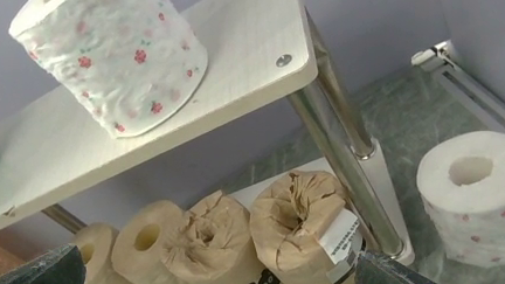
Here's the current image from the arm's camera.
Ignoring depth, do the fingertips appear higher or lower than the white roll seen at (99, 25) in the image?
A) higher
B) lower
B)
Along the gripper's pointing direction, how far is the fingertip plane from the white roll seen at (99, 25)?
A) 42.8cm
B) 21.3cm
B)
